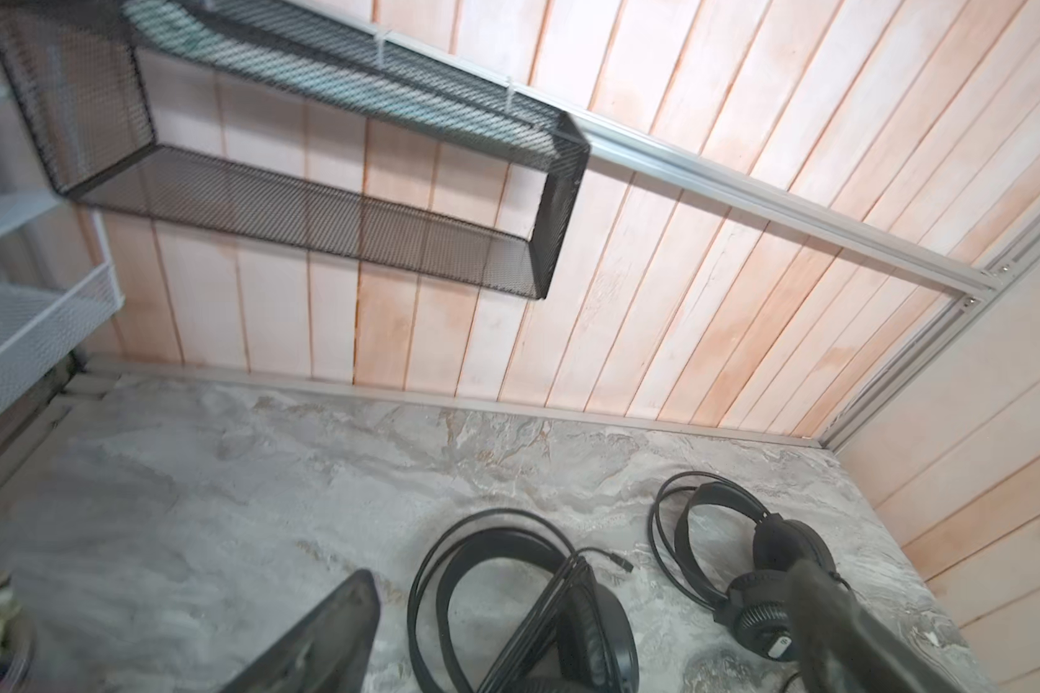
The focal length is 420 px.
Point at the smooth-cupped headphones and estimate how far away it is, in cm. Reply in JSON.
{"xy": [574, 620], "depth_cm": 7.5}
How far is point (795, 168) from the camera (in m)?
0.53
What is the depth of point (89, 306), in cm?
33.4
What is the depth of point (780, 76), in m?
0.46
